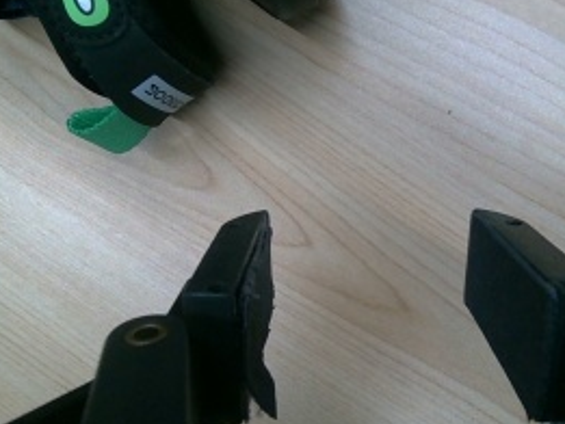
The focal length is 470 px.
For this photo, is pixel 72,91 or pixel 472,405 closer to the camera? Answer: pixel 472,405
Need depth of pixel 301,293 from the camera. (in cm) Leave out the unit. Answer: 16.3
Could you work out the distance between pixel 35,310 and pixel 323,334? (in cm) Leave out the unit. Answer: 10.3
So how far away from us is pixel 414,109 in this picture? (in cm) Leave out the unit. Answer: 16.0
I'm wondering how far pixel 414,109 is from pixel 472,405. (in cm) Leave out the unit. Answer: 10.3
